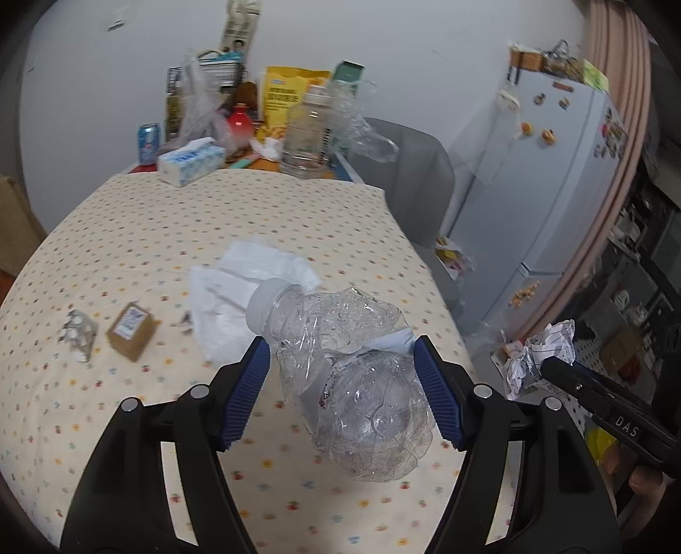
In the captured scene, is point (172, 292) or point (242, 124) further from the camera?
point (242, 124)

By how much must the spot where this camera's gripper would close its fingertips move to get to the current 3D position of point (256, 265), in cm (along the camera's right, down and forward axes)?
(-8.2, -4.3, 11.7)

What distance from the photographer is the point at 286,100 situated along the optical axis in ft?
2.159

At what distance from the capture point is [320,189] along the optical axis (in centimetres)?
56.0

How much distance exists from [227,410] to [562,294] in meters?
1.600

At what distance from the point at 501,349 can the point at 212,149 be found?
1547 millimetres

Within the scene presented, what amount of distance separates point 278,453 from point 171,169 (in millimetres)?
533

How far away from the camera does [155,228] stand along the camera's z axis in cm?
33.2

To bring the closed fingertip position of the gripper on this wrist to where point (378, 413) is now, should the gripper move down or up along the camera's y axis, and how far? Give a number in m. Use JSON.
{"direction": "down", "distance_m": 0.027}

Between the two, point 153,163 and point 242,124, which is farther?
point 242,124

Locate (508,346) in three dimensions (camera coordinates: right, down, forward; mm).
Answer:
(943, 407, 1205)

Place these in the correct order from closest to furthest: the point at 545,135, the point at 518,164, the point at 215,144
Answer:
the point at 215,144 → the point at 545,135 → the point at 518,164

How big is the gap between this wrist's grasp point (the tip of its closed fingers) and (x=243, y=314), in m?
0.117

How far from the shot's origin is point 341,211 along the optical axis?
1.632ft

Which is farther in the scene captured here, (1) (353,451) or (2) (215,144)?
(2) (215,144)

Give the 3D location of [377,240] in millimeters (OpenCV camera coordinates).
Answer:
(64, -55, 442)

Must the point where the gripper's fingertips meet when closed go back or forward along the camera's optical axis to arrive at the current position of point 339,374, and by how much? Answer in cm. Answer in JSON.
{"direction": "back", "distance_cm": 3.3}

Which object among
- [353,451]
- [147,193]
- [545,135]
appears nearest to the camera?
[353,451]

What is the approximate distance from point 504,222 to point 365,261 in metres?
0.971

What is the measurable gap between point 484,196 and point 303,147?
3.210ft

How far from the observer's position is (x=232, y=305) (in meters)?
0.213

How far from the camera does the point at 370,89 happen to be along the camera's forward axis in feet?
1.832

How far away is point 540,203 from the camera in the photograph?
0.808 m

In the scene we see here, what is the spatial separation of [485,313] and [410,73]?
3.751 ft

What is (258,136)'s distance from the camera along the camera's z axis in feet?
2.391

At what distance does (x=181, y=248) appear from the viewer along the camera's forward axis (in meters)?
0.315

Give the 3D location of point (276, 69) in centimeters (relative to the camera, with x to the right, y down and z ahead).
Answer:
(-19.6, -62.5, 60.8)
